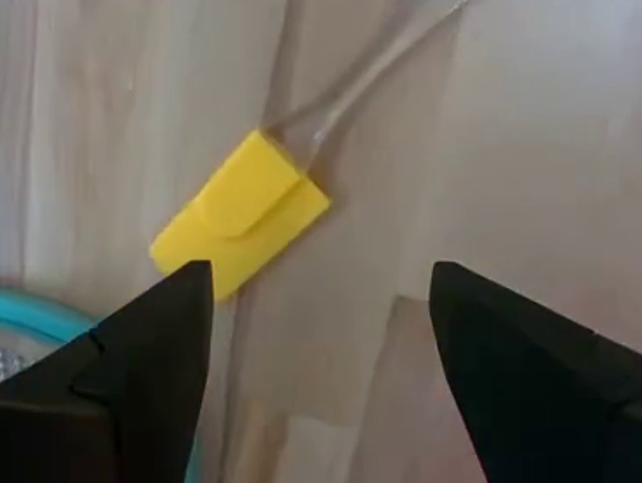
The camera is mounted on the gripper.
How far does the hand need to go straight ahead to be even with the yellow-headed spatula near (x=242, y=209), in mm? 66 mm
